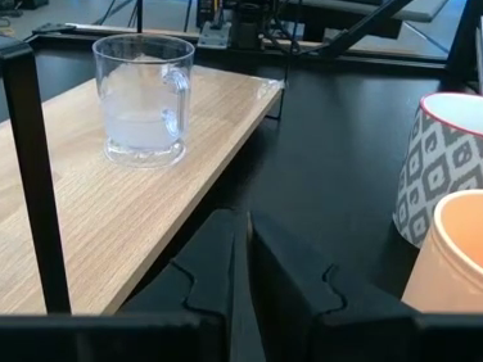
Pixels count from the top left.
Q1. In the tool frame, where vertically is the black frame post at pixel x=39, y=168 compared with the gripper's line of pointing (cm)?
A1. Up by 1.0 cm

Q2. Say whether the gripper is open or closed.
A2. The gripper looks closed, with its fingers nearly touching.

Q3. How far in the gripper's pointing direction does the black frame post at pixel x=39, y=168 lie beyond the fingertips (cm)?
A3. About 2.1 cm

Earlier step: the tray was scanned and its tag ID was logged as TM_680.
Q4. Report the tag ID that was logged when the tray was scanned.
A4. The logged tag ID was TM_680.

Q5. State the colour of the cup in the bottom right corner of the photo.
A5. It is light orange.

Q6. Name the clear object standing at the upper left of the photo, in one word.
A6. Mug

